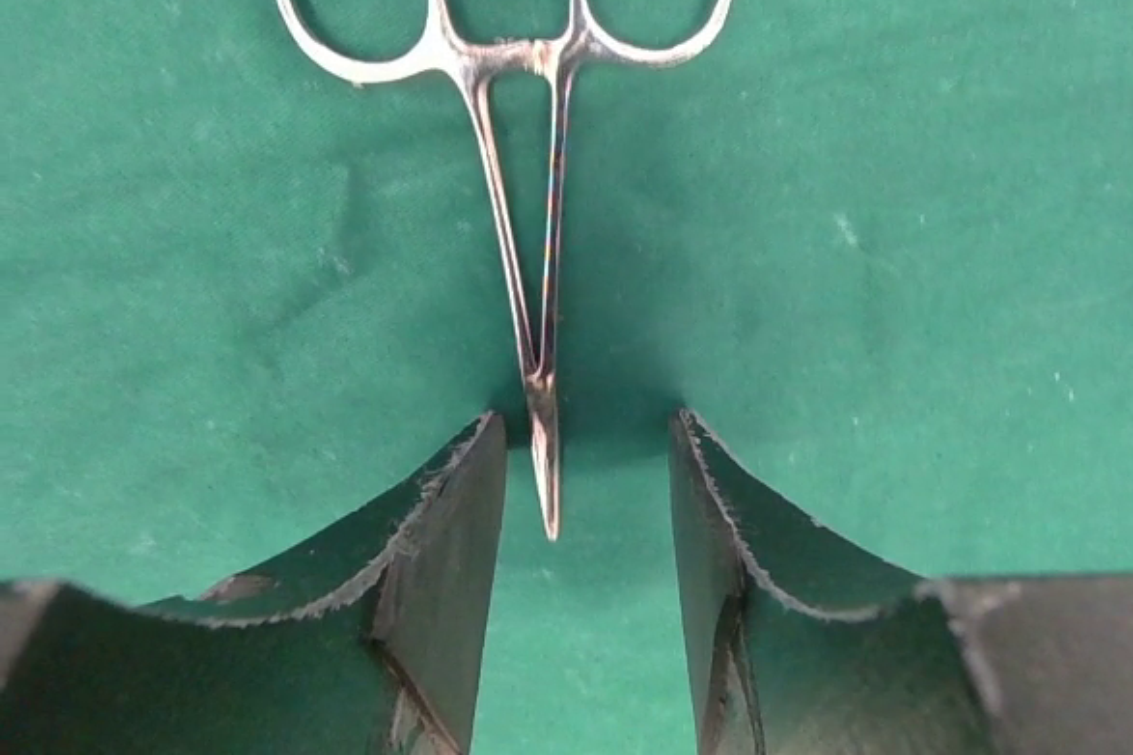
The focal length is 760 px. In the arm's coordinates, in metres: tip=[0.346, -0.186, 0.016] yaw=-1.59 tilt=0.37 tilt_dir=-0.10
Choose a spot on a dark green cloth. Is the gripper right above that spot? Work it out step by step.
Dark green cloth: pixel (911, 232)
Spot straight below the gripper: (588, 421)
Gap right in the image ≈ 0.058 m
Gap up in the image ≈ 0.039 m
Image right, in the arm's axes = (cos(yaw), sin(yaw)) = (cos(-1.59), sin(-1.59)) = (-0.019, -1.000)
Image up, in the arm's axes = (-sin(yaw), cos(yaw)) = (1.000, -0.019)
Move = gap right · image right + gap up · image up = 0.058 · (-0.019, -1.000) + 0.039 · (1.000, -0.019) = (0.038, -0.059) m
Target = tip + move = (0.346, -0.186) + (0.038, -0.059) = (0.384, -0.245) m
Distance to move = √(0.038² + (-0.059)²) = 0.070 m
Lined up (within 0.02 m)? 0.070 ≥ 0.02, so no
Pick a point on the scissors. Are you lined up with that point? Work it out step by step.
Scissors: pixel (473, 64)
Spot straight below the gripper: (588, 421)
Gap right in the image ≈ -0.016 m
Gap up in the image ≈ 0.069 m
Image right, in the arm's axes = (cos(yaw), sin(yaw)) = (cos(-1.59), sin(-1.59)) = (-0.019, -1.000)
Image up, in the arm's axes = (-sin(yaw), cos(yaw)) = (1.000, -0.019)
Move = gap right · image right + gap up · image up = -0.016 · (-0.019, -1.000) + 0.069 · (1.000, -0.019) = (0.069, 0.015) m
Target = tip + move = (0.346, -0.186) + (0.069, 0.015) = (0.415, -0.171) m
Distance to move = √(0.069² + 0.015²) = 0.071 m
Lined up (within 0.02 m)? 0.071 ≥ 0.02, so no
